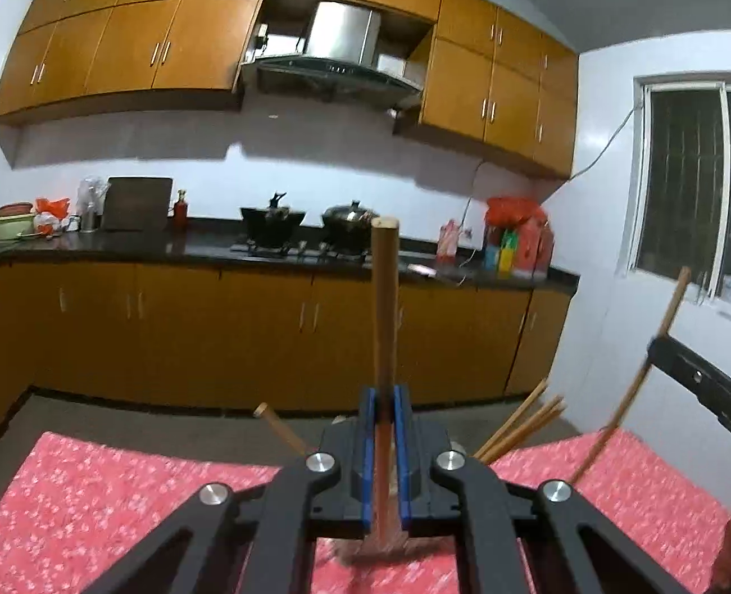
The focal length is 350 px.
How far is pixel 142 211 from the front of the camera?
1567 mm

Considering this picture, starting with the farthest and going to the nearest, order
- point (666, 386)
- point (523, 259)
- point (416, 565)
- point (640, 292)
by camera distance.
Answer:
point (523, 259)
point (640, 292)
point (666, 386)
point (416, 565)

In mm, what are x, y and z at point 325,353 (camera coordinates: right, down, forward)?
(-179, 250, 1527)

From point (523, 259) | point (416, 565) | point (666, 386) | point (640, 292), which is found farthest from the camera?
point (523, 259)

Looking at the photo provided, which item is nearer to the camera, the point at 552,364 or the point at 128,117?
the point at 128,117

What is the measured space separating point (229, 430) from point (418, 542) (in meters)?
1.310

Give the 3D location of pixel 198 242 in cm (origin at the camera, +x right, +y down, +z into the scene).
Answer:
(-78.8, -26.0, 147.8)

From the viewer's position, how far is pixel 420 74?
157.5 centimetres

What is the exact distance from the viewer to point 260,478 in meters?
0.431

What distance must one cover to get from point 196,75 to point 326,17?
70.5 centimetres

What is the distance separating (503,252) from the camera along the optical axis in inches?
81.47

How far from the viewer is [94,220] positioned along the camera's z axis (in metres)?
1.470

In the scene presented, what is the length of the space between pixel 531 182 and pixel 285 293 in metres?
1.957

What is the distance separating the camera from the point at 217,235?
1.686 meters

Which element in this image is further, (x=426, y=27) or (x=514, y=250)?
(x=514, y=250)

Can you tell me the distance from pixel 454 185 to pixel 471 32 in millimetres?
1005

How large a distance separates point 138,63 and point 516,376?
2.687 m

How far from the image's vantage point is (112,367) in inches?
49.10

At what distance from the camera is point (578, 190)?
1853mm

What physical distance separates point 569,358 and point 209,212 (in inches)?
90.69

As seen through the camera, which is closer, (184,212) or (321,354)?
(321,354)

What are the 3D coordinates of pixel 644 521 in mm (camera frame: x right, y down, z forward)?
(475, 384, 348)

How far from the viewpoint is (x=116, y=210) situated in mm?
1508
